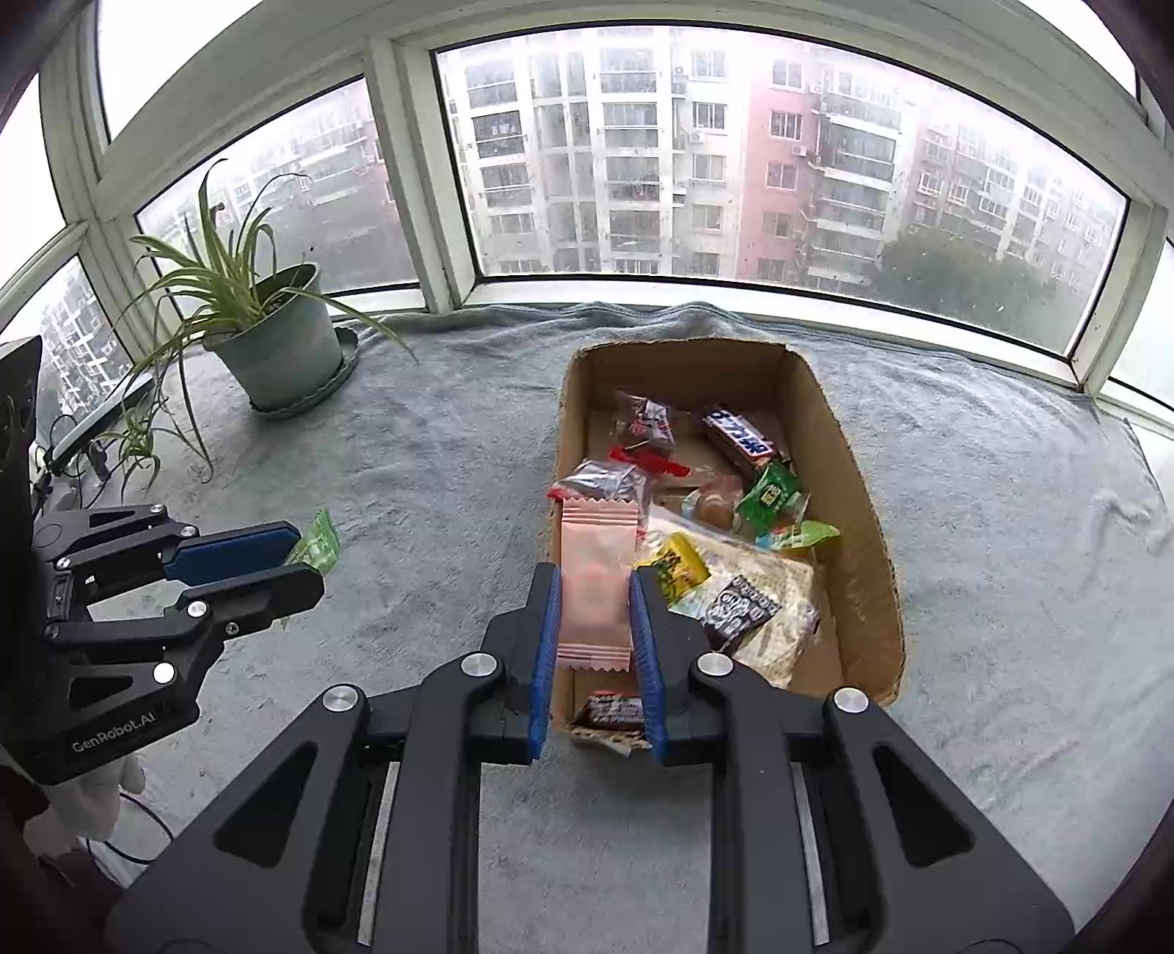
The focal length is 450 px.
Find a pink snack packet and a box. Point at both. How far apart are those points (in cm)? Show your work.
Pink snack packet: at (596, 528), depth: about 13.0 cm
Box: at (760, 379), depth: about 33.5 cm
Difference across the image: about 15.7 cm
Depth difference = 33.5 - 13.0 = 20.5 cm
Straight-line distance = sqrt(difference across the image^2 + depth difference^2) = sqrt(15.7^2 + 20.5^2) = 25.8 cm
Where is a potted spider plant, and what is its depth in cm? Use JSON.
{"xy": [271, 329], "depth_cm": 33.5}
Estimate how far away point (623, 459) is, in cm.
28.7
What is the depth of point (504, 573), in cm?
28.2
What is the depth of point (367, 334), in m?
0.49
